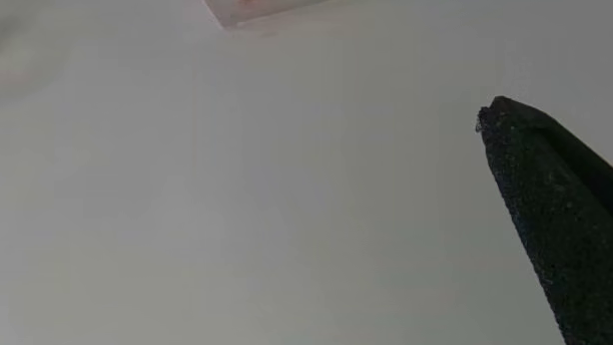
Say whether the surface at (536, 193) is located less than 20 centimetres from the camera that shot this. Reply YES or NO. YES.
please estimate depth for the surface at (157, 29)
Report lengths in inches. Approx. 17.5 inches.
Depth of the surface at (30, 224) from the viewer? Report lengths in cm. Approx. 34.2 centimetres.
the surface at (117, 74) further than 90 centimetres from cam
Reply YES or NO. NO.
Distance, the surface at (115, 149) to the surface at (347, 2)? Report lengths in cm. Approx. 21.5 centimetres.
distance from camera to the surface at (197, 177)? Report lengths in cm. Approx. 38.2 centimetres.
